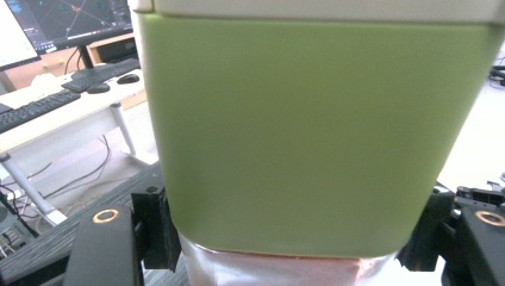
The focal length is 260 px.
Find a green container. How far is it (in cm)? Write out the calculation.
Location: (310, 137)
Opposite edges: (154, 129), (460, 129)
Size in the image = 460 - 154 = 306 px
Real size: about 5.9 cm
Distance from the camera = focal length * real size / size in the image = 260 * 5.9 / 306 = 5.0 cm
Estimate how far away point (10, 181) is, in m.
1.332
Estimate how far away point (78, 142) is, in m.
1.457
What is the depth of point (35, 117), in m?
0.990
